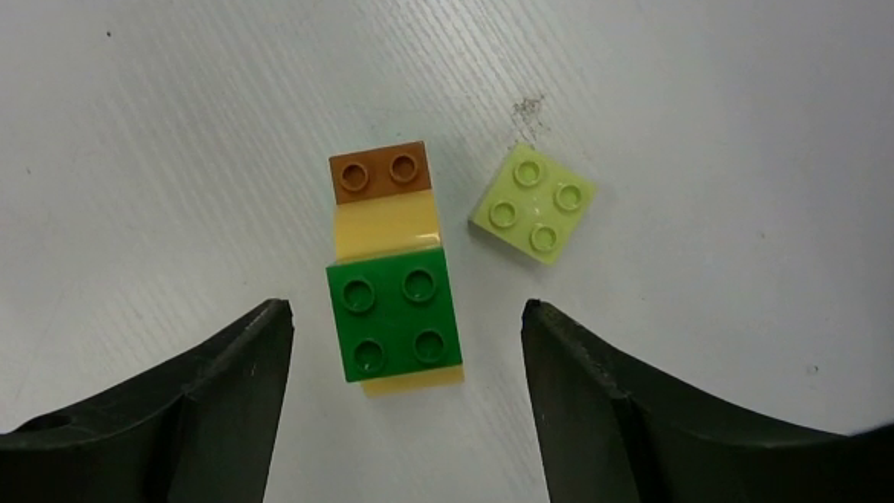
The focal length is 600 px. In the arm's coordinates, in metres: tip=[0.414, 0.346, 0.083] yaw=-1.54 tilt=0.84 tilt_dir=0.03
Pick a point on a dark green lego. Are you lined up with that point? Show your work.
Dark green lego: pixel (390, 300)
Where the gripper would land if lowered straight down: (404, 309)
Error right in the picture ~ -0.004 m
Error up in the picture ~ 0.002 m
Picture right, in the arm's axes = (cos(yaw), sin(yaw)) = (cos(-1.54), sin(-1.54)) = (0.031, -1.000)
Picture up, in the arm's axes = (-sin(yaw), cos(yaw)) = (1.000, 0.031)
Move = error right * picture right + error up * picture up = -0.004 * (0.031, -1.000) + 0.002 * (1.000, 0.031) = (0.002, 0.004) m
New position = tip + move = (0.414, 0.346) + (0.002, 0.004) = (0.416, 0.350) m
Distance to move = sqrt(0.002**2 + 0.004**2) = 0.004 m
Lined up (within 0.02 m)? 0.004 < 0.02, so yes
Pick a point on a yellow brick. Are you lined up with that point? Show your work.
Yellow brick: pixel (395, 223)
Where the gripper would land if lowered straight down: (404, 309)
Error right in the picture ~ -0.003 m
Error up in the picture ~ 0.021 m
Picture right, in the arm's axes = (cos(yaw), sin(yaw)) = (cos(-1.54), sin(-1.54)) = (0.031, -1.000)
Picture up, in the arm's axes = (-sin(yaw), cos(yaw)) = (1.000, 0.031)
Move = error right * picture right + error up * picture up = -0.003 * (0.031, -1.000) + 0.021 * (1.000, 0.031) = (0.021, 0.004) m
New position = tip + move = (0.414, 0.346) + (0.021, 0.004) = (0.435, 0.350) m
Distance to move = sqrt(0.021**2 + 0.004**2) = 0.021 m
Lined up (within 0.02 m)? 0.021 >= 0.02, so no
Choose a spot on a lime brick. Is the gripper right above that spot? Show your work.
Lime brick: pixel (534, 207)
Where the gripper would land if lowered straight down: (404, 309)
Error right in the picture ~ 0.043 m
Error up in the picture ~ 0.027 m
Picture right, in the arm's axes = (cos(yaw), sin(yaw)) = (cos(-1.54), sin(-1.54)) = (0.031, -1.000)
Picture up, in the arm's axes = (-sin(yaw), cos(yaw)) = (1.000, 0.031)
Move = error right * picture right + error up * picture up = 0.043 * (0.031, -1.000) + 0.027 * (1.000, 0.031) = (0.028, -0.042) m
New position = tip + move = (0.414, 0.346) + (0.028, -0.042) = (0.442, 0.304) m
Distance to move = sqrt(0.028**2 + (-0.042)**2) = 0.050 m
Lined up (within 0.02 m)? 0.050 >= 0.02, so no
